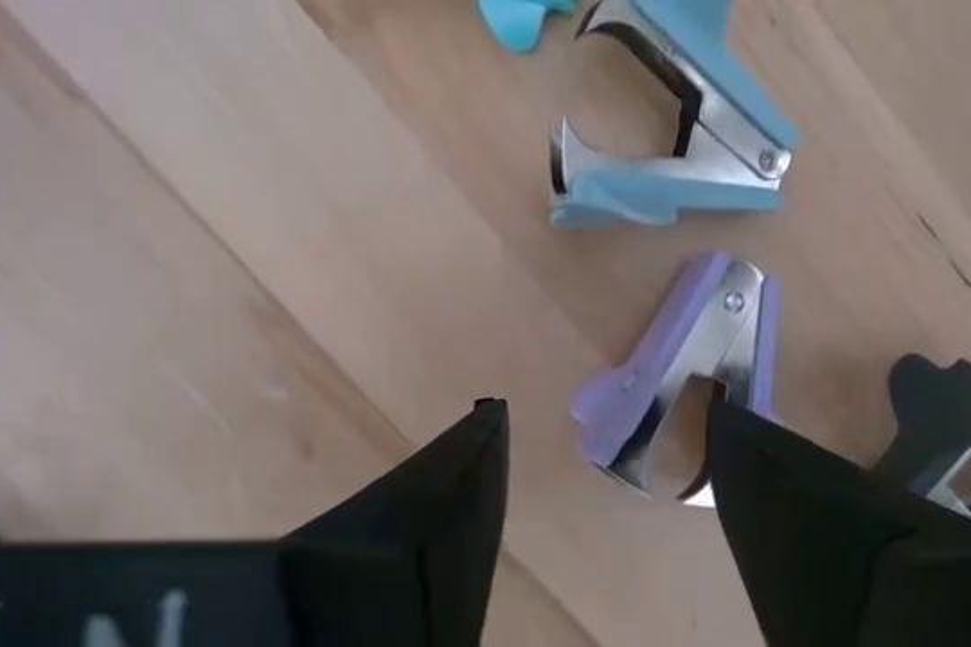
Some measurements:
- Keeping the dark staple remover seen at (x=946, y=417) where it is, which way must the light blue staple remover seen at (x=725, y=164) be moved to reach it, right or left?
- right
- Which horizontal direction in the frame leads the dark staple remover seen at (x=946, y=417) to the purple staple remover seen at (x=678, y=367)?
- left
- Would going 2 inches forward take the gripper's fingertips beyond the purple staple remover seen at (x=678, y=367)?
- yes
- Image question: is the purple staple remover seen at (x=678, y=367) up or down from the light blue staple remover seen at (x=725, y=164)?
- down
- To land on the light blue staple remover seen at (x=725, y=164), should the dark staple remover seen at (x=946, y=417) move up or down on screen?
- up
